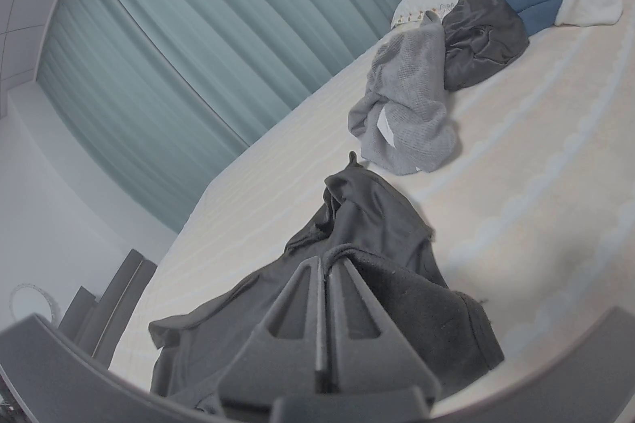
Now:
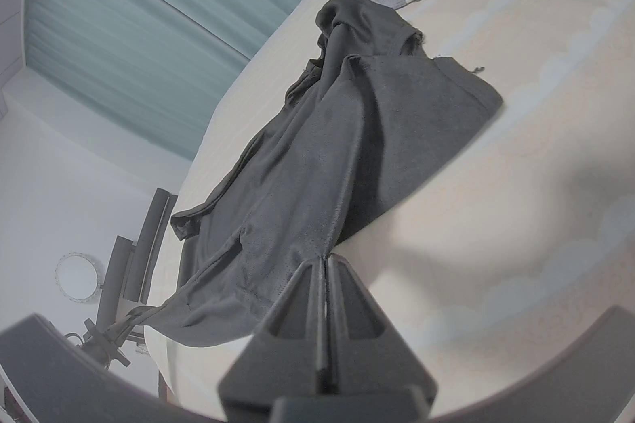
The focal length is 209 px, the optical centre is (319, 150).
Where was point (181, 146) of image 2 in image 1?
[165, 212]
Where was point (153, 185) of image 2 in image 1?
[128, 244]
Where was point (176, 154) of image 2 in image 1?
[158, 219]
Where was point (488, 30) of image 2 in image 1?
[498, 246]
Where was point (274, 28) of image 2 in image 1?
[276, 117]
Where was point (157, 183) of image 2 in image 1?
[132, 243]
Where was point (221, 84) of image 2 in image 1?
[216, 161]
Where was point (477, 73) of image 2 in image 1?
[480, 303]
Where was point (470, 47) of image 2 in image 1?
[479, 266]
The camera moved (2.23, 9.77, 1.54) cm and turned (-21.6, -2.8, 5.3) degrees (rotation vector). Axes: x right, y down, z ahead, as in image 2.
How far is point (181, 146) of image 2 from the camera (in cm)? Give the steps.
Same point in image 1: (165, 212)
Lens distortion: too large to triangulate
Estimated depth ≈ 212.1 cm
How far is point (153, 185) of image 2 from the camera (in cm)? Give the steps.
Same point in image 1: (128, 244)
Lens distortion: too large to triangulate
Estimated depth ≈ 191.2 cm
